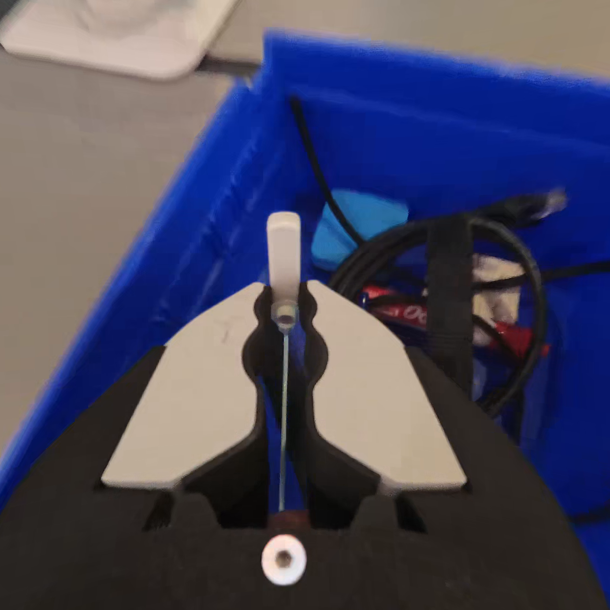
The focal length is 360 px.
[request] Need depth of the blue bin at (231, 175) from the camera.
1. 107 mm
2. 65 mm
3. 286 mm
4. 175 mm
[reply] 4. 175 mm
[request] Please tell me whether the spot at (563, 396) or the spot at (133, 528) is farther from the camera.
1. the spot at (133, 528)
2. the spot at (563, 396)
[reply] 2. the spot at (563, 396)
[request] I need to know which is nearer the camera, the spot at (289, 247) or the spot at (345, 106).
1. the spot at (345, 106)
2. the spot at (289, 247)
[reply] 2. the spot at (289, 247)
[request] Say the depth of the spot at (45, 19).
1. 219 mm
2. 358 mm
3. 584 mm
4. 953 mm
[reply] 2. 358 mm
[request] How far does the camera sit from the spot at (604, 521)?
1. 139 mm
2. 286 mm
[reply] 1. 139 mm
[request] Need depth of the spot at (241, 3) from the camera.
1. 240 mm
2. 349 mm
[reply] 2. 349 mm
